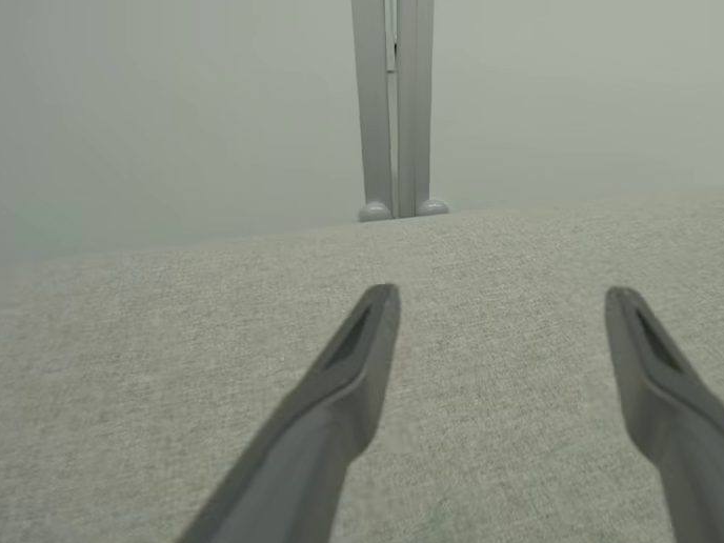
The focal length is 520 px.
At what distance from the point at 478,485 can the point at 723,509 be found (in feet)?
0.334

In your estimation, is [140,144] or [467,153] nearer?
[140,144]

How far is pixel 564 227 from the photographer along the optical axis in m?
0.298

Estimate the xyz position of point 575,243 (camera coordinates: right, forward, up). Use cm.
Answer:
(12.0, 27.5, 1.6)

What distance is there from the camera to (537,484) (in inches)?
5.77

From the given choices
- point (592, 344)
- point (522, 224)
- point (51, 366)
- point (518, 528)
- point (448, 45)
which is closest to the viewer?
point (518, 528)

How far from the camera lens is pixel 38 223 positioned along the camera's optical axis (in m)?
0.590

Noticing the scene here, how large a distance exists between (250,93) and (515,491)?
49.6 centimetres

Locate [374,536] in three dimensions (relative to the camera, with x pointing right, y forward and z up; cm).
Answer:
(0.3, 14.1, -7.2)

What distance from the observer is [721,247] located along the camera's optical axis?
0.259m

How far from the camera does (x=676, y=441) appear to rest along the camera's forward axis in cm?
6.6

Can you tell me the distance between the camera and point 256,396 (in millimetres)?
192

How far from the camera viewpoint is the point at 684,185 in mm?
665

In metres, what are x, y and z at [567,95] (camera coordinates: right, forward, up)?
(0.242, 0.576, 0.213)

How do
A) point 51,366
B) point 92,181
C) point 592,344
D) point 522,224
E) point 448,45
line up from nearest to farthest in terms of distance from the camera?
point 592,344, point 51,366, point 522,224, point 448,45, point 92,181

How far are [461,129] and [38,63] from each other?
0.399 meters

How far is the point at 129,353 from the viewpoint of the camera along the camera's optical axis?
0.219 meters

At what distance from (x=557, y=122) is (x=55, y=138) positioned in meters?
0.521

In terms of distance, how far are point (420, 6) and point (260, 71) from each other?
171 millimetres

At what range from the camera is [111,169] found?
57.3cm

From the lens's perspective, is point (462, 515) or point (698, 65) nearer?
point (462, 515)

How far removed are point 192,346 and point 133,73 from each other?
0.401m

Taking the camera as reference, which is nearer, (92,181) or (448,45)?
(448,45)
